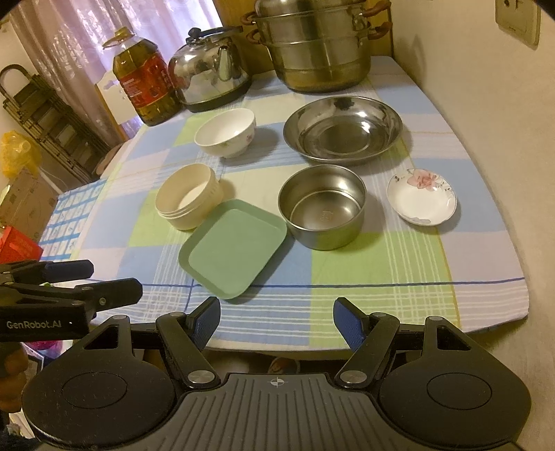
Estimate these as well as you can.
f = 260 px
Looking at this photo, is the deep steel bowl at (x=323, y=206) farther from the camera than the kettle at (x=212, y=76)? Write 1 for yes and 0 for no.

0

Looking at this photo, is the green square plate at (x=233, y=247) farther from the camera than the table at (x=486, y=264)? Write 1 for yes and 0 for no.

1

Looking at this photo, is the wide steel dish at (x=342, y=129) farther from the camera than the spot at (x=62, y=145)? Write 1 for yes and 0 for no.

0

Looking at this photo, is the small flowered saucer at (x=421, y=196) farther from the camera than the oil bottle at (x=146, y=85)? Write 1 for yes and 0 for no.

0

